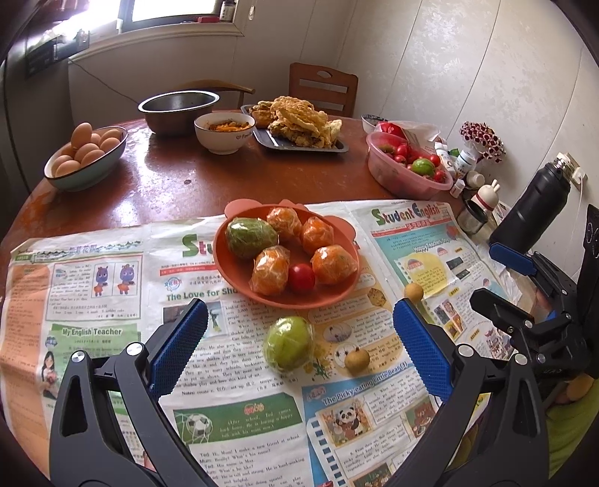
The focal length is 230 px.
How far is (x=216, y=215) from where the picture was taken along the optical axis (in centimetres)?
28.8

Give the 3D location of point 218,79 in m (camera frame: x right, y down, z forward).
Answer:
(-0.422, -0.835, 0.941)

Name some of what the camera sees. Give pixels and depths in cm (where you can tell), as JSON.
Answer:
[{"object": "black flask", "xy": [532, 210]}, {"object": "wrapped green fruit", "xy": [251, 238], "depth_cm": 22.2}, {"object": "white bowl", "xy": [225, 133], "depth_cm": 33.7}, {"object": "orange plate", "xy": [236, 270], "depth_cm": 22.6}, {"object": "steel bowl", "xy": [178, 111], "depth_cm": 34.3}, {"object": "red tomato", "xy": [301, 277], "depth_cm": 22.3}]

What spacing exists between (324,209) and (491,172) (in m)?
0.80

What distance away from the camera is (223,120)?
41.1 centimetres

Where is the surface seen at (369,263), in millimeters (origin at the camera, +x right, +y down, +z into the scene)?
(89, 31, 286)

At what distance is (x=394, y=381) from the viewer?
0.19m

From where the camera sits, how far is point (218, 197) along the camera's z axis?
0.31 m

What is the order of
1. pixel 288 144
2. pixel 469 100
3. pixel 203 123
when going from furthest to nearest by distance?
pixel 469 100 > pixel 288 144 > pixel 203 123

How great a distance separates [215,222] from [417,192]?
1.169 ft

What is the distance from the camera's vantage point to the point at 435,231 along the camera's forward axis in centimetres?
38.1

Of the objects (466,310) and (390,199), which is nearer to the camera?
(466,310)

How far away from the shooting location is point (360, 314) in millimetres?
234

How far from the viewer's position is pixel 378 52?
2.874 ft

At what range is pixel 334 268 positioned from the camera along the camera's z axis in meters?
0.22

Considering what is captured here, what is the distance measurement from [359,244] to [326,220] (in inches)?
2.29

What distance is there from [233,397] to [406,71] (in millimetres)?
1272

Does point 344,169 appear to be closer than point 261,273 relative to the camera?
No
